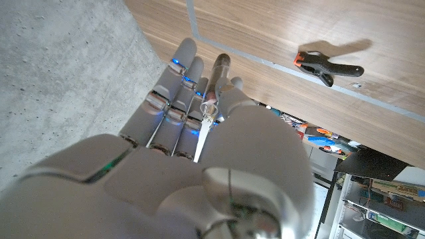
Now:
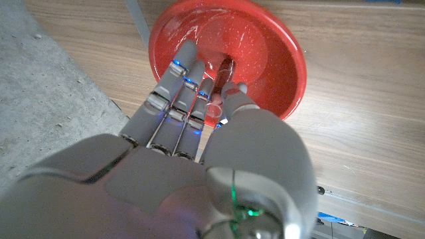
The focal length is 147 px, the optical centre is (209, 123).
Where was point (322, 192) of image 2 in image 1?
[359, 73]
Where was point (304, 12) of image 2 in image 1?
out of view
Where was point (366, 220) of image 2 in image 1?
[371, 134]
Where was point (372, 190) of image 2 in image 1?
out of view
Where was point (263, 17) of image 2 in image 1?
out of view
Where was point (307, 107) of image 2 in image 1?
out of view
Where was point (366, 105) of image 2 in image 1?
out of view
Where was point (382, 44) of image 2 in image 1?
out of view
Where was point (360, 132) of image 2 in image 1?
out of view
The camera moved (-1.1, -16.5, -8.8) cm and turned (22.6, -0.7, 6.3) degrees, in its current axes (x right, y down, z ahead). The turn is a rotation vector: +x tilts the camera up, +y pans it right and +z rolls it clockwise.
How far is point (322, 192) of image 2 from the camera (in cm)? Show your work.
Same point in image 1: (359, 73)
Lens distortion: small, but non-square pixels can throw off triangulation
Depth: about 36.8 cm
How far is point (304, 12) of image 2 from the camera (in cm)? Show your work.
Same point in image 1: out of view, so can't triangulate
Depth: about 13.0 cm
